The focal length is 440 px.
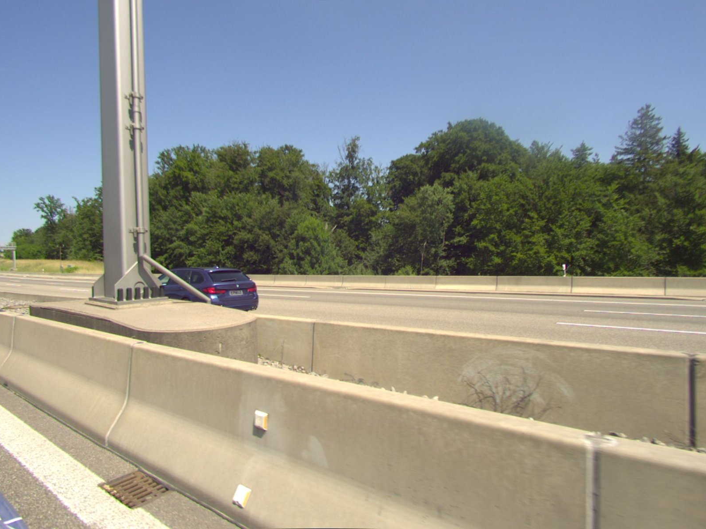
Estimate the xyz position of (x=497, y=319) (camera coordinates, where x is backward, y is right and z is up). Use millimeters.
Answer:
(-11992, 3842, -1419)

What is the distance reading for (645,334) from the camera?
909 cm

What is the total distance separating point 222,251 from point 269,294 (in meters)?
57.4

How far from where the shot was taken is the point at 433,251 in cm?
6101

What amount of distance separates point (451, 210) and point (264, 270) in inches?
2149

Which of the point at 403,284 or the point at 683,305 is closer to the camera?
the point at 683,305

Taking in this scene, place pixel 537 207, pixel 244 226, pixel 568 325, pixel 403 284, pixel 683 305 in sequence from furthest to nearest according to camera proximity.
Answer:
pixel 244 226 → pixel 537 207 → pixel 403 284 → pixel 683 305 → pixel 568 325

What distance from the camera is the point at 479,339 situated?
8729 millimetres

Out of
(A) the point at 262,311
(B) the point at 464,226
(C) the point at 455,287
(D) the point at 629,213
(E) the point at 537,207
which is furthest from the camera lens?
(B) the point at 464,226

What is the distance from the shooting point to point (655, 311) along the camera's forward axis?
1349 centimetres

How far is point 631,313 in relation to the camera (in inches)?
515

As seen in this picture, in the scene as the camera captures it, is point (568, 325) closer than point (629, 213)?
Yes

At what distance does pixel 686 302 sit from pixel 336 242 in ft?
191

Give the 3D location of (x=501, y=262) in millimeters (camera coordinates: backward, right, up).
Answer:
(-52471, 17200, 287)

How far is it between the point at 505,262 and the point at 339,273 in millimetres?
20680

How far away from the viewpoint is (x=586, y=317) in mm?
12230

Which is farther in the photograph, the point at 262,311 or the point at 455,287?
the point at 455,287

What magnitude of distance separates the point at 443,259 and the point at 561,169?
17050 mm

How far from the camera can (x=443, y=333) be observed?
31.2ft

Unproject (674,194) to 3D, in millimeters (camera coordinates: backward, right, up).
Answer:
(-45394, 31515, 6695)

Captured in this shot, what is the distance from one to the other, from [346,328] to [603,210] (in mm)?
46399

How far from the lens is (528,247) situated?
4889 cm

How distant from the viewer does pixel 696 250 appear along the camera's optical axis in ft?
143
